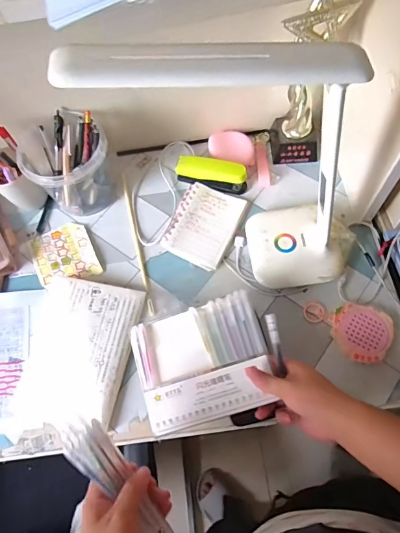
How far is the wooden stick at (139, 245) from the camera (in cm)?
65.1
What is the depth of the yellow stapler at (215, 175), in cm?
66.8
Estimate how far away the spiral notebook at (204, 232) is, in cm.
65.0
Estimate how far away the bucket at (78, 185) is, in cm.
64.3
